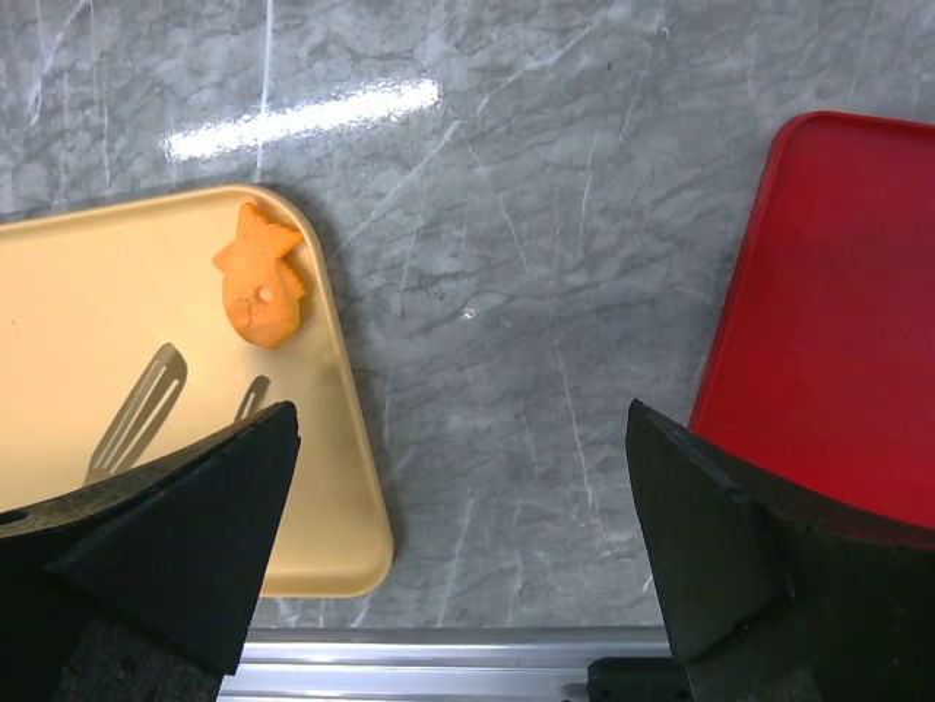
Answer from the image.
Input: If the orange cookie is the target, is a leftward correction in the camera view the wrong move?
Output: no
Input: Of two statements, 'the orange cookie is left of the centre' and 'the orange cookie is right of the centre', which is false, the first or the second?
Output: the second
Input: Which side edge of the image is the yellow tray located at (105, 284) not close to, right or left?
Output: right
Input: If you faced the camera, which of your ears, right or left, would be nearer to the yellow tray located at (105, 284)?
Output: right
